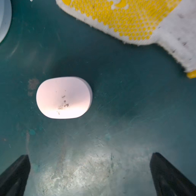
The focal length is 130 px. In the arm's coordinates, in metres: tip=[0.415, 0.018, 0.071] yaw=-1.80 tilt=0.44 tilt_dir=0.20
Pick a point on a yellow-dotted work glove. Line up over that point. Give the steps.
Yellow-dotted work glove: at (159, 15)
Where the gripper would land: (94, 128)
Offset right in the picture: about 0.063 m
Offset up in the picture: about 0.110 m
Picture right, in the arm's axes = (cos(yaw), sin(yaw)) = (cos(-1.80), sin(-1.80)) = (-0.227, -0.974)
Picture up, in the arm's axes = (-sin(yaw), cos(yaw)) = (0.974, -0.227)
Move = offset right * picture right + offset up * picture up = 0.063 * (-0.227, -0.974) + 0.110 * (0.974, -0.227) = (0.093, -0.086) m
Target = tip + move = (0.415, 0.018) + (0.093, -0.086) = (0.508, -0.068) m
Distance to move = sqrt(0.093^2 + (-0.086)^2) = 0.127 m
Lined up before the move (within 0.02 m)? 0.127 >= 0.02, so no
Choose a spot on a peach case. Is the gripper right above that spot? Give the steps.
Peach case: at (64, 98)
Where the gripper would land: (94, 128)
Offset right in the picture: about -0.028 m
Offset up in the picture: about 0.038 m
Picture right, in the arm's axes = (cos(yaw), sin(yaw)) = (cos(-1.80), sin(-1.80)) = (-0.227, -0.974)
Picture up, in the arm's axes = (-sin(yaw), cos(yaw)) = (0.974, -0.227)
Move = offset right * picture right + offset up * picture up = -0.028 * (-0.227, -0.974) + 0.038 * (0.974, -0.227) = (0.043, 0.019) m
Target = tip + move = (0.415, 0.018) + (0.043, 0.019) = (0.458, 0.037) m
Distance to move = sqrt(0.043^2 + 0.019^2) = 0.047 m
Lined up (within 0.02 m)? 0.047 >= 0.02, so no
